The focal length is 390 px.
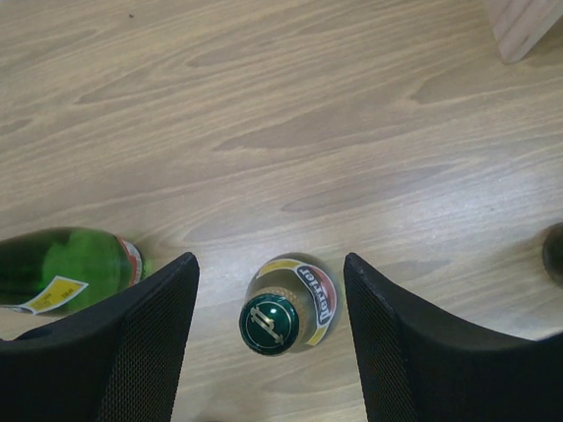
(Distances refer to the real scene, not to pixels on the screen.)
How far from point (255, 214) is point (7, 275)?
0.193 metres

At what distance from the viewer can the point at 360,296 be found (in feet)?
0.374

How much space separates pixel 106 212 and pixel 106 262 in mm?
95

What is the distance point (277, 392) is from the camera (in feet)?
1.080

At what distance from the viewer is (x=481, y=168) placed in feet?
1.105

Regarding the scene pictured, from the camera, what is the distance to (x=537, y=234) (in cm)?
32.3

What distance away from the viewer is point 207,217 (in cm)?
35.9

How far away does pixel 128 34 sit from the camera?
15.69 inches

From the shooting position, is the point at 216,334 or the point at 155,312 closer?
the point at 155,312

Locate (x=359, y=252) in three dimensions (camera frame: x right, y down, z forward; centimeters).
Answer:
(6.9, 3.6, 33.8)

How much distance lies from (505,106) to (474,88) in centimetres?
3.1

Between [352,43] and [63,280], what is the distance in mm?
317

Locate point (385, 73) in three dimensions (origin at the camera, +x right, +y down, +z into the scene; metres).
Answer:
(0.097, -0.129, 0.360)

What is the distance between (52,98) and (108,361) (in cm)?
40.8

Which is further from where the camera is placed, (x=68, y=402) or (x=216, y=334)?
(x=216, y=334)

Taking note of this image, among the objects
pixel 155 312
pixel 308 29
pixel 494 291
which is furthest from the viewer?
pixel 308 29

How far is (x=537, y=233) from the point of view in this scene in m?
0.323

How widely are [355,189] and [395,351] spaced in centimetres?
27.5

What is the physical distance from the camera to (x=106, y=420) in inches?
2.94

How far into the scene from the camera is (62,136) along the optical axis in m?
0.390

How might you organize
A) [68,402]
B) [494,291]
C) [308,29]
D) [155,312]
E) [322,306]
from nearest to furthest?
[68,402], [155,312], [322,306], [494,291], [308,29]

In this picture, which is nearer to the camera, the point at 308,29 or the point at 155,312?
the point at 155,312

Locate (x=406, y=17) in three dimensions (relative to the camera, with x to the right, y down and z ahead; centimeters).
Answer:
(11.9, -18.5, 36.5)
